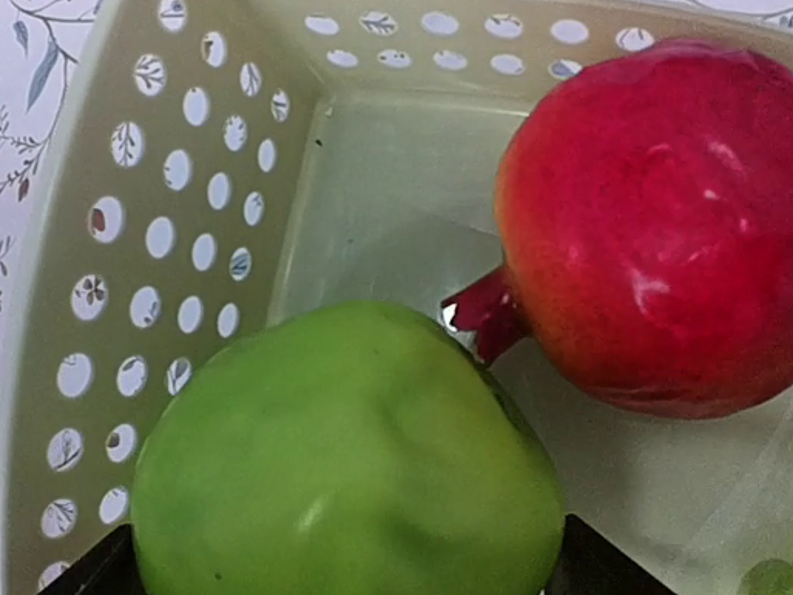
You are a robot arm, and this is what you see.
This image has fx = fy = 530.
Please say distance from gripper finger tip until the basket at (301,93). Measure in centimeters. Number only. 12.0
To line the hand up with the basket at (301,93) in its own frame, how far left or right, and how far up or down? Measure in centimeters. 1.2 left, 7.5 up
